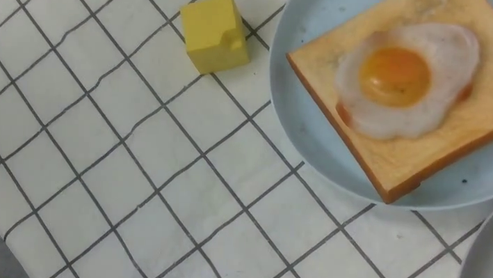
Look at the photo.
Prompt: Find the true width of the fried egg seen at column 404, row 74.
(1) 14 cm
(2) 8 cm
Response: 2

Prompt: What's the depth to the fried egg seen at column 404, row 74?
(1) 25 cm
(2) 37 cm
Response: 2

